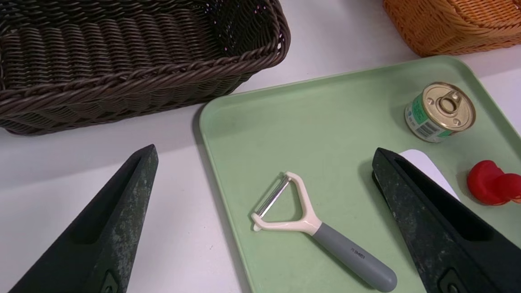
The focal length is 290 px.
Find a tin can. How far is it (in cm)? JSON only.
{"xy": [441, 111], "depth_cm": 32.8}
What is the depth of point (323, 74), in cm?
37.1
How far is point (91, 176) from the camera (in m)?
0.281
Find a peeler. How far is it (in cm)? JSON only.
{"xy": [310, 221], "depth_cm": 27.7}
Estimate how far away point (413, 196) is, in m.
0.094
